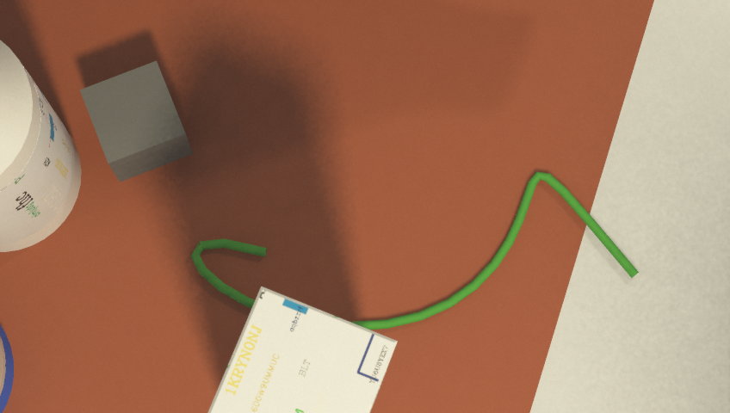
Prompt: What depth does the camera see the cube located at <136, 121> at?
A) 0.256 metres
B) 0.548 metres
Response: B

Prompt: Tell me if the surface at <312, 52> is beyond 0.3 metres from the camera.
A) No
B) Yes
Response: B

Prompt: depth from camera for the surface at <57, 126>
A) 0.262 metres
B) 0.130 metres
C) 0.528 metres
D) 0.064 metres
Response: C

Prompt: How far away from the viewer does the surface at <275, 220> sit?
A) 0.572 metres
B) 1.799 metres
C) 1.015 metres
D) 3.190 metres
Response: A

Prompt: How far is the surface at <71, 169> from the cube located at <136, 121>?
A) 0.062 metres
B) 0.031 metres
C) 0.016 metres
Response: B

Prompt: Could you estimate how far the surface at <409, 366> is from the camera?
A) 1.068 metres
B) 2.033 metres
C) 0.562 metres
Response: C

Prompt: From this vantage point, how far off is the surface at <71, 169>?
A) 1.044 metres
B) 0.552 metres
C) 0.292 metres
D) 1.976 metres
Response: B

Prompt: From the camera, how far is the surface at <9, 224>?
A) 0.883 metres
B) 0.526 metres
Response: B

